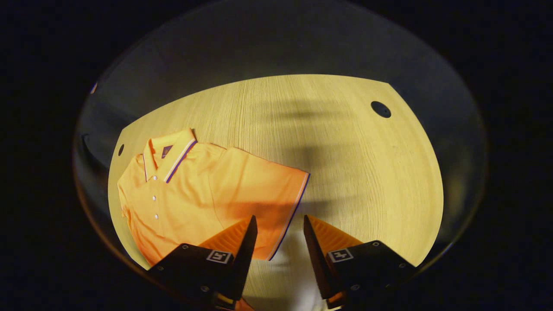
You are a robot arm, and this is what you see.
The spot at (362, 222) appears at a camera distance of 14.0 cm.
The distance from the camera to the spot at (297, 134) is 20.3 cm.
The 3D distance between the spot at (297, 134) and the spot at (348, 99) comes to 14.7 cm.
